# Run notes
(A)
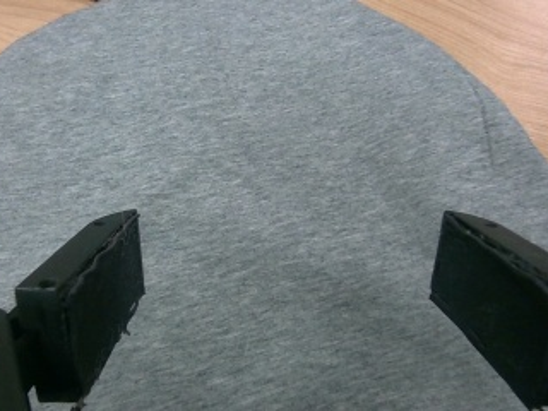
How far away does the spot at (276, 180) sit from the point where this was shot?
Close to 14.0 cm.
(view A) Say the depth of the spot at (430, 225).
That's 13.7 cm.
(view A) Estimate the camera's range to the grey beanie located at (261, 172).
I'd say 14.1 cm.
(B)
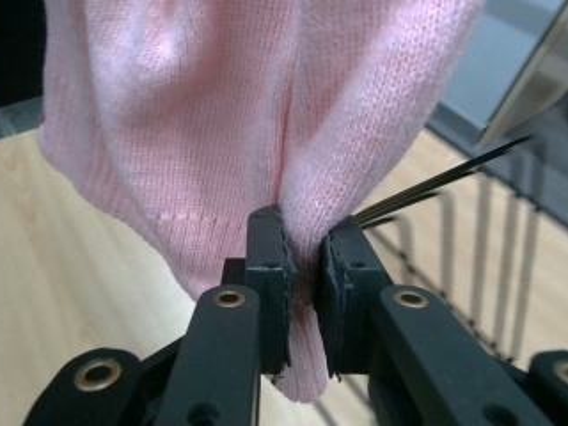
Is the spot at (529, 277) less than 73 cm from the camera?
Yes.
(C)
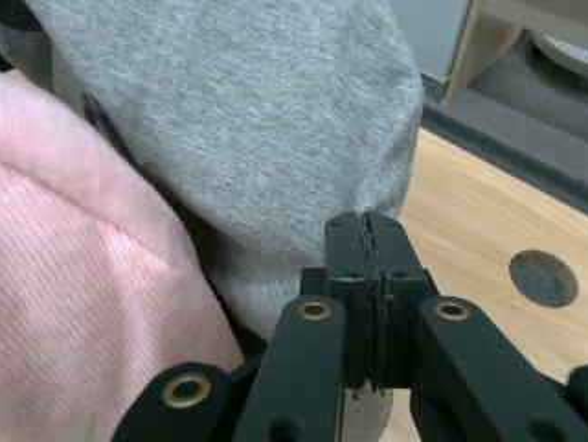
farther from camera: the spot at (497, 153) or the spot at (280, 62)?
My answer is the spot at (497, 153).
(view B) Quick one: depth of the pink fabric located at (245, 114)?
11.9 cm.
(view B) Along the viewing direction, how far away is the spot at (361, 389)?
30.7 cm or so.
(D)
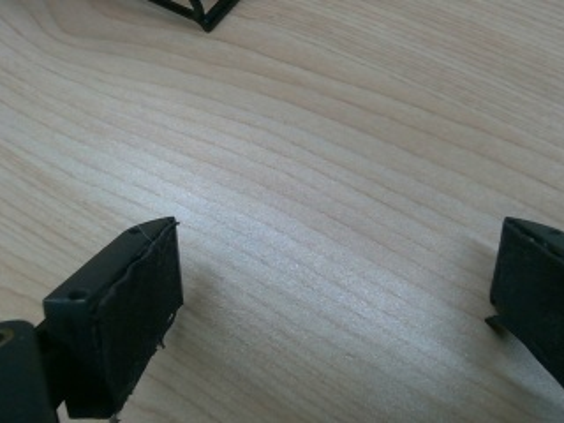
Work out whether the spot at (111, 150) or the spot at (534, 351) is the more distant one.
The spot at (111, 150) is further.
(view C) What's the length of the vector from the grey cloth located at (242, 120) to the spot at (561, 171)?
That's roughly 132.2 cm.
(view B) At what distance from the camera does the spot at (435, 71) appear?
It's about 7.7 cm away.
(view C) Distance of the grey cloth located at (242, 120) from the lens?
Close to 11.3 cm.
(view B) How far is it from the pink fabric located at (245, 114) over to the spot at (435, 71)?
They're about 5.9 cm apart.
